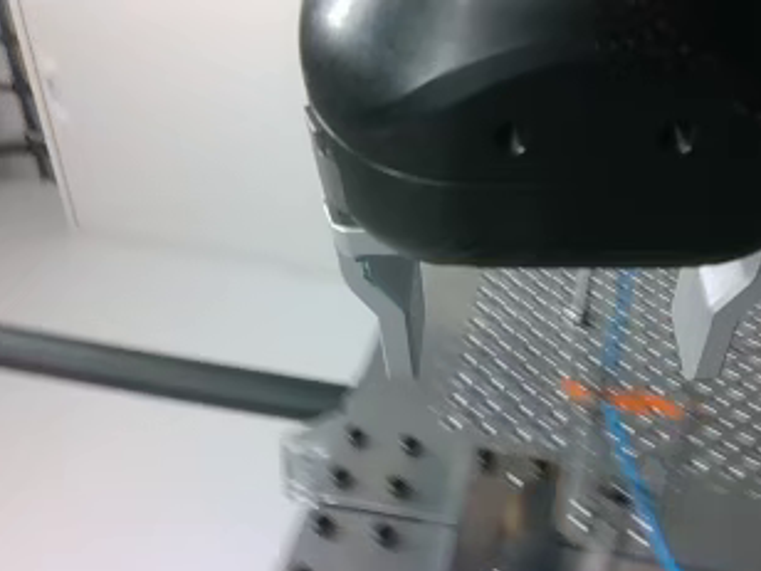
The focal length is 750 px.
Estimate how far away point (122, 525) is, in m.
1.172
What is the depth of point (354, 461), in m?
0.399
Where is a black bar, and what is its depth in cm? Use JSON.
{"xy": [147, 372], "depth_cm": 48.4}
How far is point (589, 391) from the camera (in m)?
0.466
